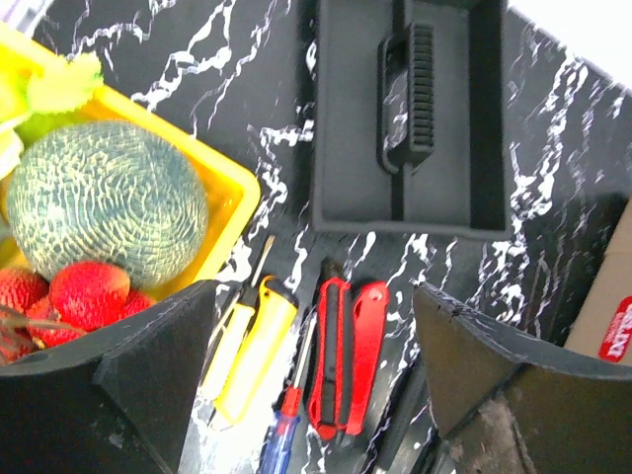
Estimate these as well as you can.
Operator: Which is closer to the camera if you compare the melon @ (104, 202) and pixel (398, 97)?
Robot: The melon @ (104, 202).
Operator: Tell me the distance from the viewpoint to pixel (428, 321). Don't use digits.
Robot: Thirteen centimetres.
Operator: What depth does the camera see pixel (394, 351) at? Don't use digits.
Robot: Thirty-eight centimetres.
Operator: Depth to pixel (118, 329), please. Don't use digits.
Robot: Nine centimetres.
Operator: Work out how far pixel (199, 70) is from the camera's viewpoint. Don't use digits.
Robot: Thirty-five centimetres.
